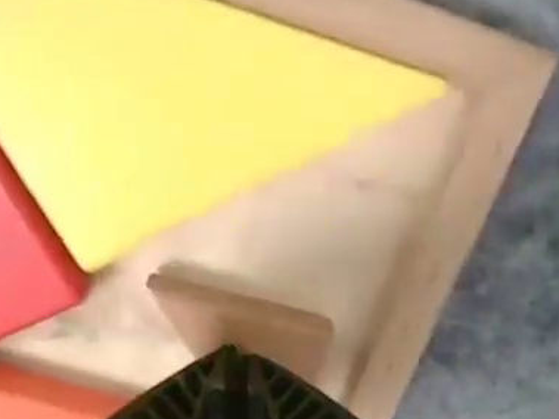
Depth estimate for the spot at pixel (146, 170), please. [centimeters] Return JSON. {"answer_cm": 11.3}
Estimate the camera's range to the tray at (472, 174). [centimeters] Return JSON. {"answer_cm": 11.3}
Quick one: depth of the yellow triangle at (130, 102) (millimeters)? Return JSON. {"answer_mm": 110}
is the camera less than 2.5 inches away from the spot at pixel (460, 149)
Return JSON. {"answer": false}
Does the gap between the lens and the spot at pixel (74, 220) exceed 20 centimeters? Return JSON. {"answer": false}
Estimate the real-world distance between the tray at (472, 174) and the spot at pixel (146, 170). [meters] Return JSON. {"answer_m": 0.055}
